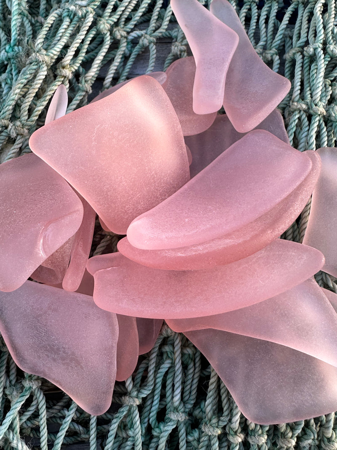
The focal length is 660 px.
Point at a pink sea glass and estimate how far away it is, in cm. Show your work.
Pixel: (200, 284)
Edges: (94, 295), (322, 264)
Apparent size = √((322 − 94)² + (295 − 264)²) = 230 px
True size ≈ 7.3 cm
Depth = focal length × true size ÷ apparent size = 660 × 7.3 ÷ 230 = 20.9 cm
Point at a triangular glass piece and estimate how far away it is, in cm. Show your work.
Pixel: (119, 152)
Edges: (39, 155), (183, 143)
Apparent size = √((183 − 39)² + (155 − 143)²) = 144 px
True size ≈ 4.6 cm
Depth = focal length × true size ÷ apparent size = 660 × 4.6 ÷ 144 = 21.1 cm
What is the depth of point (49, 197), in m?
0.211
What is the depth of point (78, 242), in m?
0.221
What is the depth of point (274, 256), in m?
0.212
